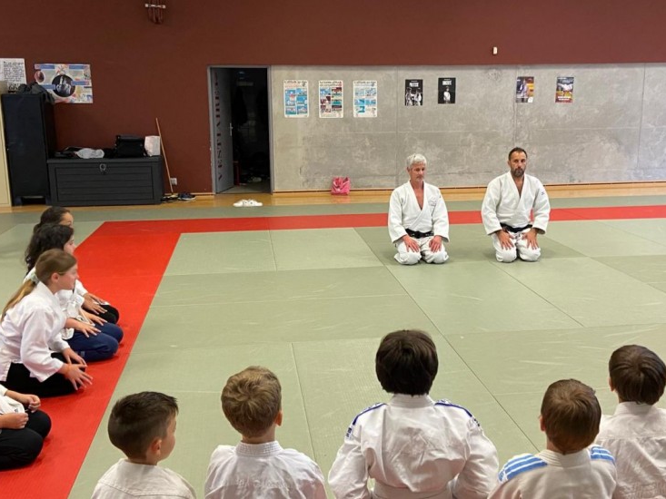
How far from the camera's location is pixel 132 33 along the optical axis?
36.9 ft

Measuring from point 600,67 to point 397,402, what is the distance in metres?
11.7

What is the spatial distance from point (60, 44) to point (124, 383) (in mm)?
8617

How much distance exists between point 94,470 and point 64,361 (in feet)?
3.58

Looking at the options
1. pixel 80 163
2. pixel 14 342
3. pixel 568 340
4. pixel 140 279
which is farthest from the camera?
pixel 80 163

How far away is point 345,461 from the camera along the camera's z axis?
7.62 ft

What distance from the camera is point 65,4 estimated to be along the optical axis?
1104cm

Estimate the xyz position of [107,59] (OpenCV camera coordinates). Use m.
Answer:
(-3.65, -3.08, 11.29)

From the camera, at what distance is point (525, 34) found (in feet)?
39.5

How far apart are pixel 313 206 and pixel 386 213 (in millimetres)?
1323

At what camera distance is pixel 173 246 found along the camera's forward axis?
7932 mm

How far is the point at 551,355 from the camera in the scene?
4493mm

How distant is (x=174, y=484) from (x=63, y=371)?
6.69ft

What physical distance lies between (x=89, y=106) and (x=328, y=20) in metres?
4.19

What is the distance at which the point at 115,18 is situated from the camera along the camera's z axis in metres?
11.2

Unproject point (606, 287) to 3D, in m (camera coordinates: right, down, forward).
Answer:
(2.39, 0.33, 6.00)

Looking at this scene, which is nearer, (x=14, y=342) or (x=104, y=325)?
(x=14, y=342)

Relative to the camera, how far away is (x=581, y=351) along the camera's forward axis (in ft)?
14.9

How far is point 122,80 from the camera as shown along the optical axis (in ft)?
37.4

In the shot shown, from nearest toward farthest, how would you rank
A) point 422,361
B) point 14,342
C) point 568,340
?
point 422,361
point 14,342
point 568,340

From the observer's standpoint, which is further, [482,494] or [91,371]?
[91,371]

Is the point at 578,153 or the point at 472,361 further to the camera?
the point at 578,153

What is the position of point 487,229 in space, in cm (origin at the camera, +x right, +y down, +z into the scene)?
(161, -20, 718)
